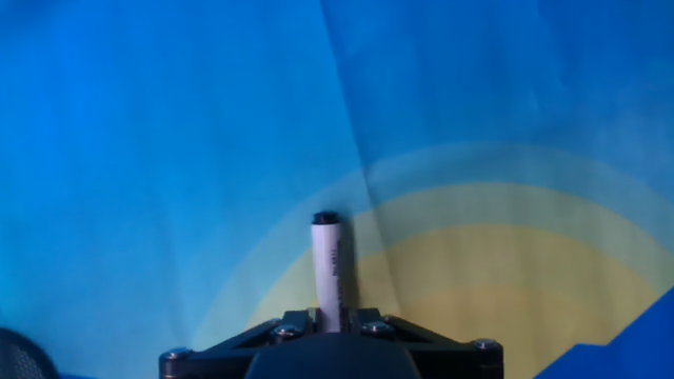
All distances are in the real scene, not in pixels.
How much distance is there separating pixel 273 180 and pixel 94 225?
100 millimetres

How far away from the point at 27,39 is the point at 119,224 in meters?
0.11

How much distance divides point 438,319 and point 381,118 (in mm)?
118

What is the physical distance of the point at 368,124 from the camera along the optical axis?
26.3 cm

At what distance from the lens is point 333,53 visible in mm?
260

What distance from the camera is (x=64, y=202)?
0.852ft

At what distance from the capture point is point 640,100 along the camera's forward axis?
0.27m

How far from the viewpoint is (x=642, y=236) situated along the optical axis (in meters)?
0.27

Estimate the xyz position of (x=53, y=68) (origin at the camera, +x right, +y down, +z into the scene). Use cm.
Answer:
(-15.3, -6.2, 25.5)

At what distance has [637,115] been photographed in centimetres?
26.9

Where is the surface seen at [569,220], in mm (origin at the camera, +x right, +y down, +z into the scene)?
(130, 20, 271)

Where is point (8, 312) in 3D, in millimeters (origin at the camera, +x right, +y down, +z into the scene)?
(-182, 70, 262)

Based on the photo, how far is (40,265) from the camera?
261 mm

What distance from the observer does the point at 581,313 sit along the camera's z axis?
0.898 ft

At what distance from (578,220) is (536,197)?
2.8 cm

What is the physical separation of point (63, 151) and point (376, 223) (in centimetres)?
17.4

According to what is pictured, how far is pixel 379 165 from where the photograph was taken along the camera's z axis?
0.27 meters

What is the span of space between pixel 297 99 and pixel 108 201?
4.60 inches
